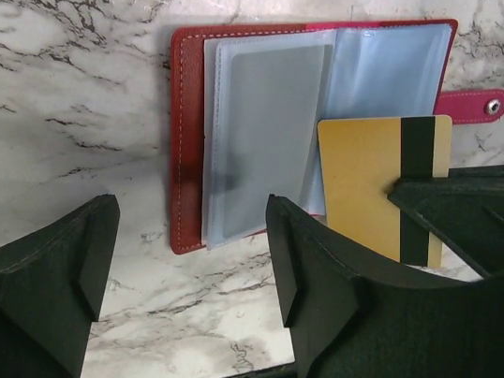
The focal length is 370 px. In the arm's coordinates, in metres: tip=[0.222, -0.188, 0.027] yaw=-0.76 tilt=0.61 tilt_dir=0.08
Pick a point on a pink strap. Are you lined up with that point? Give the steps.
Pink strap: at (481, 106)
Spot straight below the gripper: (180, 192)
Error right in the picture ≈ 0.196 m
Error up in the picture ≈ 0.016 m
Picture right, in the arm's axes = (cos(yaw), sin(yaw)) = (cos(-0.76), sin(-0.76)) = (0.725, -0.689)
Picture up, in the arm's axes = (-sin(yaw), cos(yaw)) = (0.689, 0.725)
Move = error right * picture right + error up * picture up = 0.196 * (0.725, -0.689) + 0.016 * (0.689, 0.725) = (0.153, -0.123) m
New position = tip + move = (0.222, -0.188) + (0.153, -0.123) = (0.375, -0.311) m
Length of the move = sqrt(0.153^2 + (-0.123)^2) = 0.196 m
Lined up (within 0.02 m)? 0.196 >= 0.02, so no
